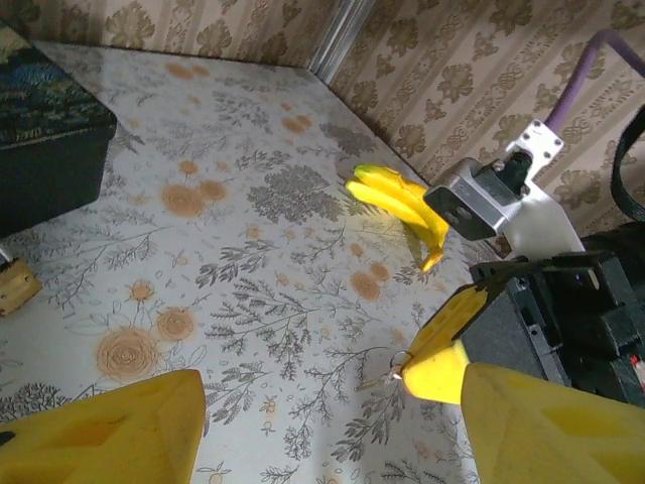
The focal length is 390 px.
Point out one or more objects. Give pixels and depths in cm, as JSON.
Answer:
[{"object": "box", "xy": [40, 121], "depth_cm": 26.0}, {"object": "padlock", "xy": [14, 286], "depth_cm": 25.0}]

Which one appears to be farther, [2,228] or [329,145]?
[329,145]

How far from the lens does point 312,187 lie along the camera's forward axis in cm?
54.0

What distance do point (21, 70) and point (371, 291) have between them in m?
0.37

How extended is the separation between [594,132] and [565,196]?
4.22 inches

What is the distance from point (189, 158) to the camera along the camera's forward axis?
1.470 feet

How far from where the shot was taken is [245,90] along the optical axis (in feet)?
2.06

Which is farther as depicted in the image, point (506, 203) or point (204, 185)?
point (204, 185)

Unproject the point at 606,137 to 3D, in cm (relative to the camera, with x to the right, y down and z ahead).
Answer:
(43.8, -16.4, 60.7)

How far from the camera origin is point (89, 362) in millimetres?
260

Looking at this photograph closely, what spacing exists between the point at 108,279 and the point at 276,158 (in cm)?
29.6

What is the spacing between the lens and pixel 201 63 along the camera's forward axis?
0.61 m

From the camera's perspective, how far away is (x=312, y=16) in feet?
2.45

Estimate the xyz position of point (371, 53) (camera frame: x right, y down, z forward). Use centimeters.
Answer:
(9.3, -38.9, 80.5)

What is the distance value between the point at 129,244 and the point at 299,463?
0.22 metres

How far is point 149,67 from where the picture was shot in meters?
0.53

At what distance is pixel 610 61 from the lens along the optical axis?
581mm

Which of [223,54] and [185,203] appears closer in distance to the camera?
[185,203]
